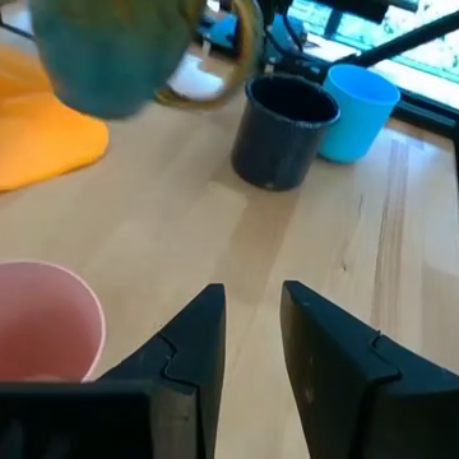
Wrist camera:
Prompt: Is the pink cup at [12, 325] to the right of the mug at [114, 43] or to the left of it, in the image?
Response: left

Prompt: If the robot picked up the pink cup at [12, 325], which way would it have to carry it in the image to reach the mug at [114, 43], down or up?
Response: up

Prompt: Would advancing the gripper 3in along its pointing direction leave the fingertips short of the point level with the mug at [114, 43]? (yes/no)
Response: Yes

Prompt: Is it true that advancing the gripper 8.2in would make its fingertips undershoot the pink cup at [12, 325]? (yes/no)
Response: No

